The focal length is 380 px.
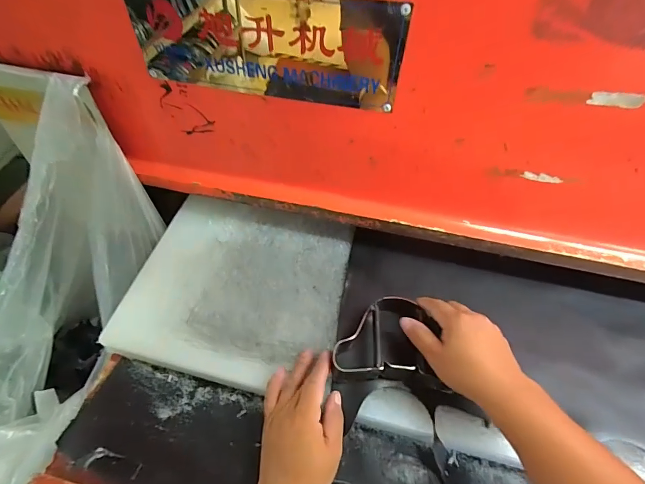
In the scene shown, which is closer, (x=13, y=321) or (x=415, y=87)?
(x=415, y=87)

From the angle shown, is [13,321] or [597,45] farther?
[13,321]

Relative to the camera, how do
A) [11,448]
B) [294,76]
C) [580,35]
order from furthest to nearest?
[11,448], [294,76], [580,35]

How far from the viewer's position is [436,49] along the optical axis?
1.095 feet

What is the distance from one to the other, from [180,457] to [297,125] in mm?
391

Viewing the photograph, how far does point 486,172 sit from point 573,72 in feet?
0.402

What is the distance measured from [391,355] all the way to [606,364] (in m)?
0.256

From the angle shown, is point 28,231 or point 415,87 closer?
point 415,87

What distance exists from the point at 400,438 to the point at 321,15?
44.4 cm

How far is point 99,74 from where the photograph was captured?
1.449ft

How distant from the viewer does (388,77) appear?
0.368 metres

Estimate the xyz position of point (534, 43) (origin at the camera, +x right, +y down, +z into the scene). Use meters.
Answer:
(0.175, -0.164, 0.318)

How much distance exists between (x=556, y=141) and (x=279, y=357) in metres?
0.381

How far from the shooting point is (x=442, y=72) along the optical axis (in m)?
0.348

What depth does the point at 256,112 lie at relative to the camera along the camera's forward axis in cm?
43.6

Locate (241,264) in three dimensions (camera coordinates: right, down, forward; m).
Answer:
(-0.114, 0.031, 0.519)

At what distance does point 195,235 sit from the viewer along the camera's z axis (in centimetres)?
54.0

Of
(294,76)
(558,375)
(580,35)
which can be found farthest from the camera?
(558,375)

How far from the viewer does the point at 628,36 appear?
30.4 centimetres

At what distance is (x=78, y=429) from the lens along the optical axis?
1.250ft

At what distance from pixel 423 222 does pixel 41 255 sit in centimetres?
51.7

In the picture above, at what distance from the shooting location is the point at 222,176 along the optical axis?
50.9cm

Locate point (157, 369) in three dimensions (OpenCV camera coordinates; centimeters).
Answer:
(-20.8, 16.0, 46.5)
